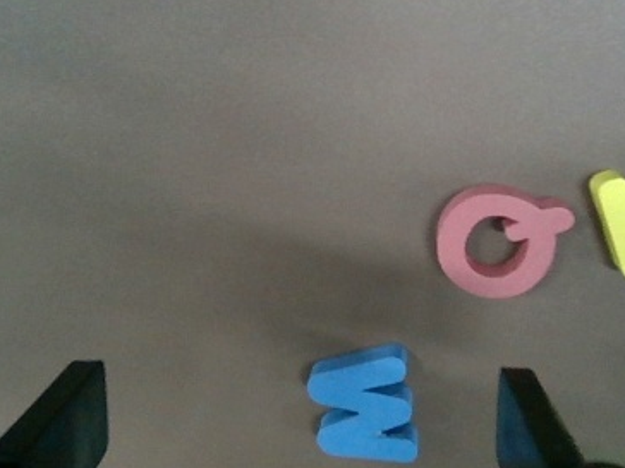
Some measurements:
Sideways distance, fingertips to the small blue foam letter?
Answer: right: 17 millimetres
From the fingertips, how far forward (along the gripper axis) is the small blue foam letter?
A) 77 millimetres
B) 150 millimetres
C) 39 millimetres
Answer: C) 39 millimetres
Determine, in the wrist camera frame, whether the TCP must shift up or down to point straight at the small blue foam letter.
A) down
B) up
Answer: A) down
